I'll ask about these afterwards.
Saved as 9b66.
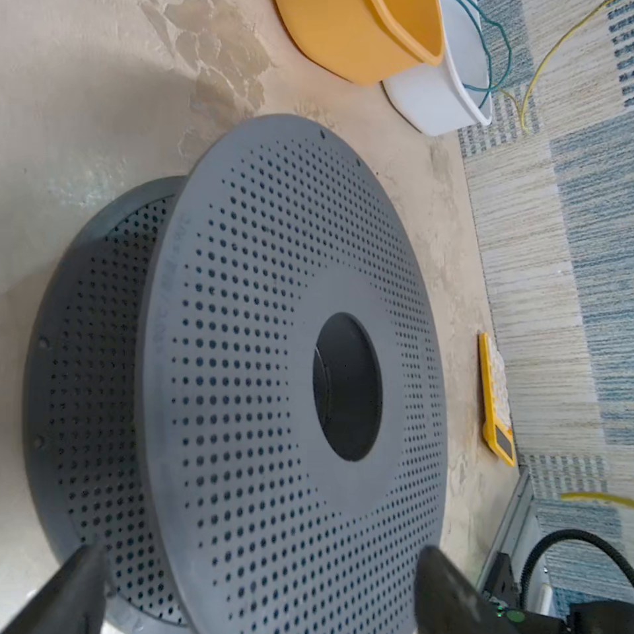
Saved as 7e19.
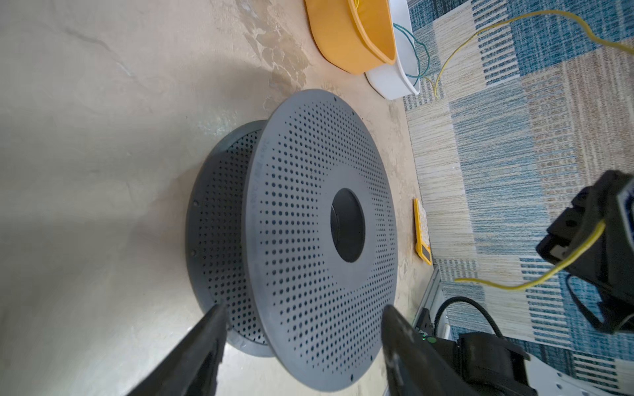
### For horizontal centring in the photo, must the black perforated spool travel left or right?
Right

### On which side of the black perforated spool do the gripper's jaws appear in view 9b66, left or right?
Right

